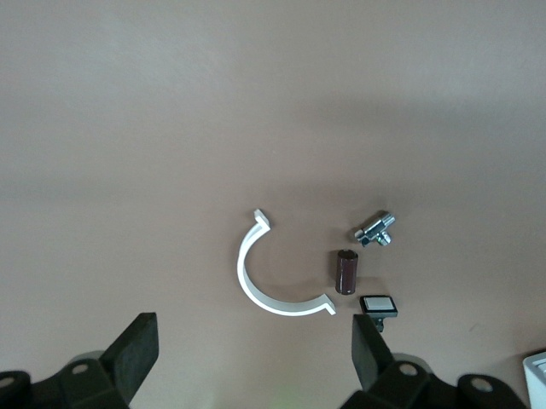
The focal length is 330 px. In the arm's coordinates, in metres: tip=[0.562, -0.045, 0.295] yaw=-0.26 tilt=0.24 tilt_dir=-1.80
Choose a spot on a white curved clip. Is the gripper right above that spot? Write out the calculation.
White curved clip: pixel (258, 295)
Spot straight below the gripper: (266, 183)
Gap right in the image: about -0.017 m
Gap up in the image: about -0.173 m
Image right, in the arm's axes = (cos(yaw), sin(yaw)) = (cos(-0.26), sin(-0.26)) = (0.966, -0.257)
Image up, in the arm's axes = (-sin(yaw), cos(yaw)) = (0.257, 0.966)
Move = gap right * image right + gap up * image up = -0.017 * (0.966, -0.257) + (-0.173) * (0.257, 0.966) = (-0.061, -0.163) m
Goal = tip + move = (0.562, -0.045) + (-0.061, -0.163) = (0.501, -0.208) m
Length of the move = sqrt((-0.061)^2 + (-0.163)^2) = 0.174 m
Lined up (within 0.02 m)? 0.174 >= 0.02, so no
